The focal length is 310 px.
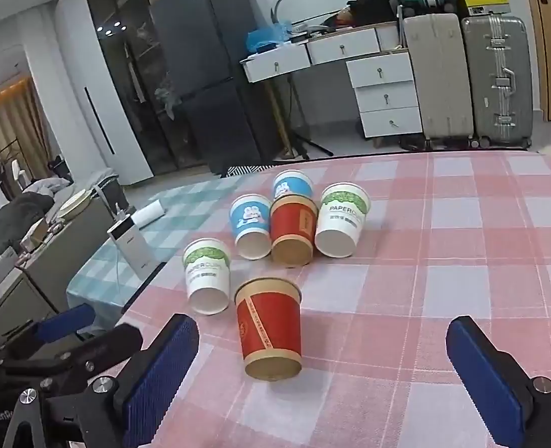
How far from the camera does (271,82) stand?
6.583 feet

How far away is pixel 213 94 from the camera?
1942 mm

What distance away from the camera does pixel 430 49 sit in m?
1.253

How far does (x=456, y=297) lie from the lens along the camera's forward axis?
0.791 ft

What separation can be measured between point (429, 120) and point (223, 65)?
4.253 feet

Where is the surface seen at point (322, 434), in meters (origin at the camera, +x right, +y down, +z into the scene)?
(0.033, 0.174, 0.211)

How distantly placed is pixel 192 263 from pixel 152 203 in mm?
714

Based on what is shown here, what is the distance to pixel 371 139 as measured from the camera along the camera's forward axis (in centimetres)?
185.3

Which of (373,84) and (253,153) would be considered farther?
(253,153)

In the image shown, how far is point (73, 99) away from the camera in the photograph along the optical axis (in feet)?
8.527

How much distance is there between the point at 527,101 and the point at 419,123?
0.668 m

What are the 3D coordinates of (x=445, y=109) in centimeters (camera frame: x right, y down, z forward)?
(92.3, -65.2, 144.4)

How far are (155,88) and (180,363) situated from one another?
2616 millimetres

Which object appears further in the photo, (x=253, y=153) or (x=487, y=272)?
(x=253, y=153)

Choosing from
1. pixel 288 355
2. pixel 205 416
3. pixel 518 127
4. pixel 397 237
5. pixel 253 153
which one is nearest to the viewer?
pixel 288 355

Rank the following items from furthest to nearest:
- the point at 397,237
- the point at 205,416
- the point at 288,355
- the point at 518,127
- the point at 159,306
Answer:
the point at 518,127
the point at 159,306
the point at 397,237
the point at 205,416
the point at 288,355

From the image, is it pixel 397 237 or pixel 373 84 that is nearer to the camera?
pixel 397 237

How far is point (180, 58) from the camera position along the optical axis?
5.989 ft

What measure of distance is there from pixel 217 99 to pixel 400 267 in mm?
1953

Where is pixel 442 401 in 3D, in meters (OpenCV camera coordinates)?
(0.123, 0.138, 0.183)

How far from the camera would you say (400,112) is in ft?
5.233

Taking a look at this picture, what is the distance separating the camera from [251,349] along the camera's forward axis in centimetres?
24.1

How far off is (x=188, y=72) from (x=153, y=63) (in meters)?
0.481
